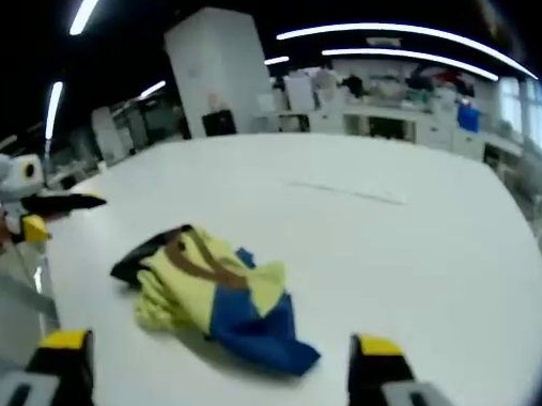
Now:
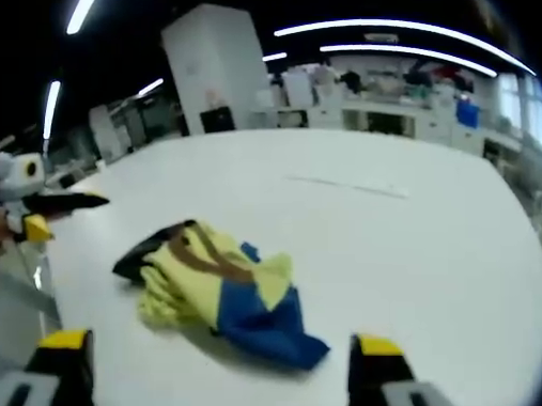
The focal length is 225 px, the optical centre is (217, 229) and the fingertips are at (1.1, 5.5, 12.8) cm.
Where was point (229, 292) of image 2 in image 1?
[223, 297]
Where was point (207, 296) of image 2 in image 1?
[201, 302]
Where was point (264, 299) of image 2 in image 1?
[258, 305]
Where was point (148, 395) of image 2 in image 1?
[143, 397]
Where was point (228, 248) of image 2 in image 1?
[223, 254]
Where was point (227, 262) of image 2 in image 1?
[222, 268]
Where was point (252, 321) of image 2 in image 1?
[245, 326]
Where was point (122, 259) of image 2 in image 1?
[120, 262]
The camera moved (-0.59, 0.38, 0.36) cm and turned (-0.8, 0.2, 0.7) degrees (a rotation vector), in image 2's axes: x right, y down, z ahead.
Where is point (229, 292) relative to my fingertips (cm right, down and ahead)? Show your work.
Same point in image 1: (223, 297)
Lens distortion: small
Without the rotation = (223, 297) rotated by (0.8, -0.2, -0.7) degrees = (223, 294)
Disparity in x = 223 - 229 = -6 px, too small to triangulate
Depth by eye: about 21.2 cm
Right of the camera: about 1.1 cm
Down from the camera: about 6.1 cm
From the fingertips = (right, down, depth) - fingertips = (1.1, 6.1, 21.2) - (1.1, 5.5, 12.8) = (0.0, 0.6, 8.4) cm
Is that point where the fingertips would close? no
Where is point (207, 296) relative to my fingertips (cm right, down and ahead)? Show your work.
Same point in image 1: (201, 302)
Lens distortion: small
Without the rotation = (201, 302) rotated by (0.8, -0.2, -0.7) degrees = (201, 299)
Disparity in x = 201 - 207 = -6 px, too small to triangulate
Depth by eye: about 20.7 cm
Right of the camera: about -0.9 cm
Down from the camera: about 6.4 cm
From the fingertips = (right, down, depth) - fingertips = (-0.9, 6.4, 20.7) - (1.1, 5.5, 12.8) = (-2.0, 0.9, 7.9) cm
Is that point where the fingertips would close? no
